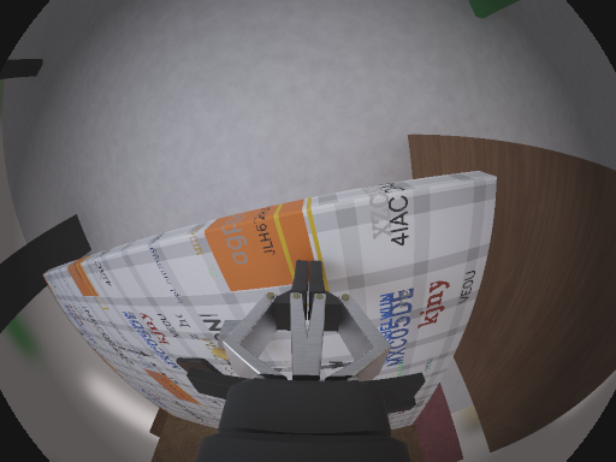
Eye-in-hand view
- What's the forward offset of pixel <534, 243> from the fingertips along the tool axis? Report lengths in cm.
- 7 cm
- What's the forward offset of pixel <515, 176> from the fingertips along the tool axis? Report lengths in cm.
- 15 cm
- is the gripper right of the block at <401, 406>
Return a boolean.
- false
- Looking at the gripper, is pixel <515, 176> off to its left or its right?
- right
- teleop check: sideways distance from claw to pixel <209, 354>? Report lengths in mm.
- 132 mm to the left
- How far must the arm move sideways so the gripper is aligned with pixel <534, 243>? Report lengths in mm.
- 410 mm to the right
